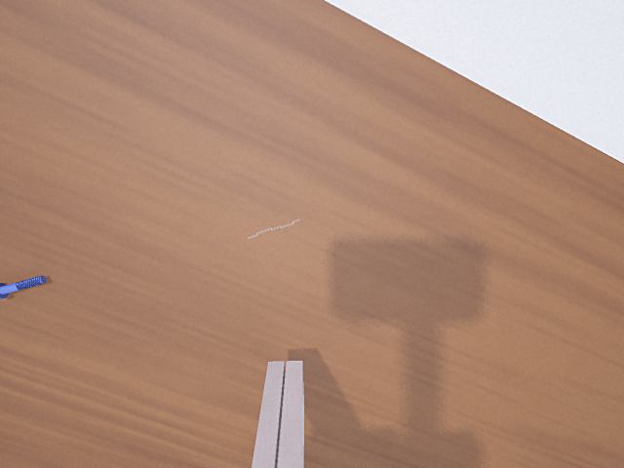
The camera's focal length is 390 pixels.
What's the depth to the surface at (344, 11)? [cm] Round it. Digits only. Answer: 12
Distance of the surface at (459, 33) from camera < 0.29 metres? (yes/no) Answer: yes
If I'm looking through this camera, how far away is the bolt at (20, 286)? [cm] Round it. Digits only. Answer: 14
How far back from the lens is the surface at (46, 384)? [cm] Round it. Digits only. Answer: 15
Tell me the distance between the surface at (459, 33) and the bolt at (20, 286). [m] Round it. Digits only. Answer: 0.17
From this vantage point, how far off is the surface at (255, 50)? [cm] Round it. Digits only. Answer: 12
